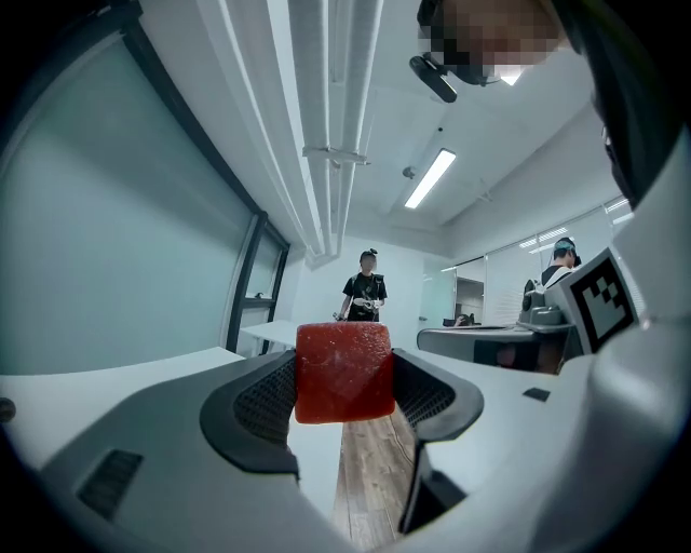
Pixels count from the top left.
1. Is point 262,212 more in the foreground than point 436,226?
yep
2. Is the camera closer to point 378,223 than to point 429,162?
nope
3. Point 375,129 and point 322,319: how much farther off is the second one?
roughly 135cm
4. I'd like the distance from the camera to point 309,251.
roughly 265cm
